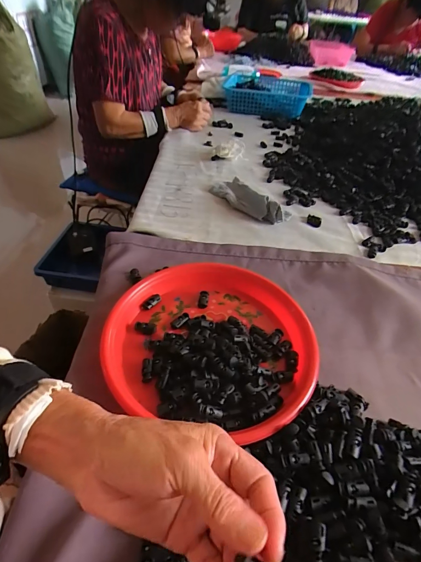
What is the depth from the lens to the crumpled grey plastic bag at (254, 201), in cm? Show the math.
Edges: (216, 182), (282, 221)
True size across the line of sight ≈ 15.8 cm
Size in the image = sqrt((282 - 216)^2 + (221 - 182)^2) = 77 px
Focal length ≈ 320 px
Depth = focal length * true size / size in the image = 320 * 15.8 / 77 = 65.7 cm
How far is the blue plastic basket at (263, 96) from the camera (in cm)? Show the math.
Edges: (222, 86), (311, 98)
True size across the line of sight ≈ 31.9 cm
Size in the image = sqrt((311 - 222)^2 + (98 - 86)^2) = 90 px
Depth = focal length * true size / size in the image = 320 * 31.9 / 90 = 113.4 cm
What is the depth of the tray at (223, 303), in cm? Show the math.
Edges: (99, 356), (320, 356)
True size across the line of sight ≈ 27.7 cm
Size in the image = 320 - 99 = 221 px
Depth = focal length * true size / size in the image = 320 * 27.7 / 221 = 40.1 cm
